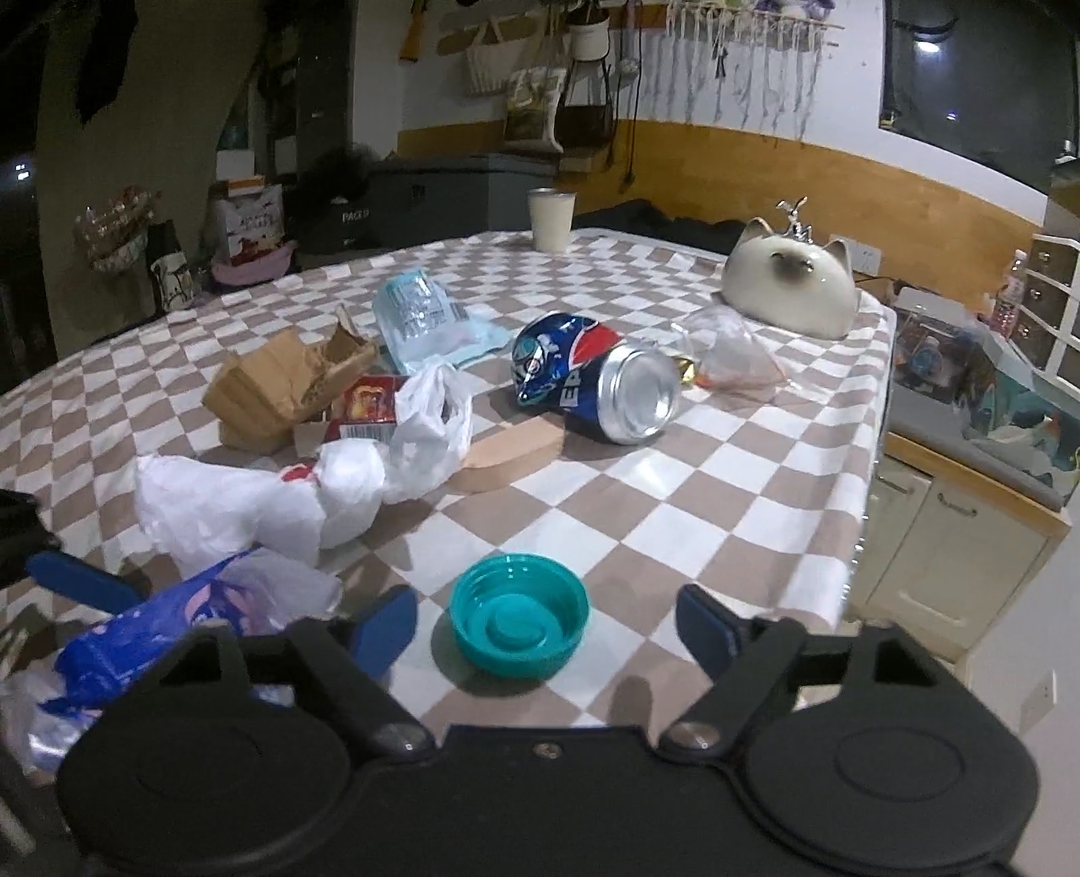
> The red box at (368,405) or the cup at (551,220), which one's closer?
The red box
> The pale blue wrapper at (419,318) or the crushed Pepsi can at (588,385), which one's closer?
The crushed Pepsi can
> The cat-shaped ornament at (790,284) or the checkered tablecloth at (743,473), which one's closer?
The checkered tablecloth
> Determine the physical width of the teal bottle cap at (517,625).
~2 inches
